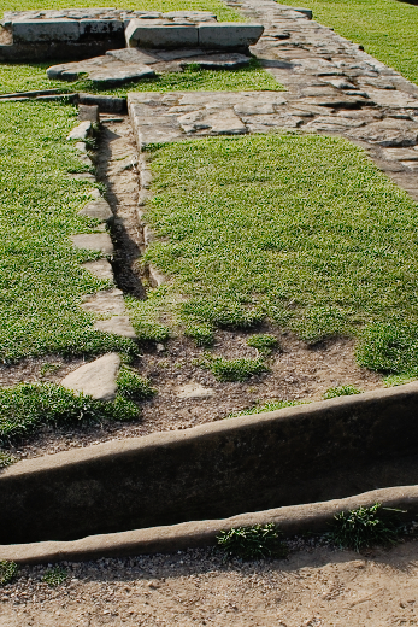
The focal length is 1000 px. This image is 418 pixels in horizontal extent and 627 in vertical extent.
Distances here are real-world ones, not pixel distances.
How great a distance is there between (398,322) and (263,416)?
1123 mm

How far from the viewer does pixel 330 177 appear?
660 centimetres

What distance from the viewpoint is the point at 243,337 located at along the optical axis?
14.8 feet

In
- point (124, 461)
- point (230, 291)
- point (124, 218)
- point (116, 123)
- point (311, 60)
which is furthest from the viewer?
point (311, 60)

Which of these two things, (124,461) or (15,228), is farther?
(15,228)

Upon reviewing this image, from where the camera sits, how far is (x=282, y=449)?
151 inches

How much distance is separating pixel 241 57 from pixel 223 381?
722 centimetres

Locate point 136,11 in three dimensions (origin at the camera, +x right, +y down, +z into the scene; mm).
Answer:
(-939, -3936, 13099)

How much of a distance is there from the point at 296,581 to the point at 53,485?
0.96m

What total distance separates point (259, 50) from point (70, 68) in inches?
96.5

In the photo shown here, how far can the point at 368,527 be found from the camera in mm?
3351

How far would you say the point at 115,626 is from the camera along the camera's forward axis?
292 cm

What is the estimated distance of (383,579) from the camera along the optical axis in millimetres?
3155

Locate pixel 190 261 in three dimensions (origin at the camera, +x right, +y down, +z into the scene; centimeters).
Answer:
(-9, -27, 526)

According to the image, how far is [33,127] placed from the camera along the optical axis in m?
8.07

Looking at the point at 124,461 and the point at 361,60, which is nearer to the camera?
the point at 124,461

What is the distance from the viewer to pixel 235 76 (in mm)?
9953

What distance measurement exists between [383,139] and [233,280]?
10.6 ft

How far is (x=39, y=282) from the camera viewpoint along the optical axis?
197 inches

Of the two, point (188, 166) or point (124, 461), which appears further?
point (188, 166)

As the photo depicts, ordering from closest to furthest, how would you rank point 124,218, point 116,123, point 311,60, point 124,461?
point 124,461 < point 124,218 < point 116,123 < point 311,60

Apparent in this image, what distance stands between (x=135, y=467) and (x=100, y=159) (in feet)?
14.0

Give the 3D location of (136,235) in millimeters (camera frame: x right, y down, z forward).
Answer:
(-423, -457, 5906)
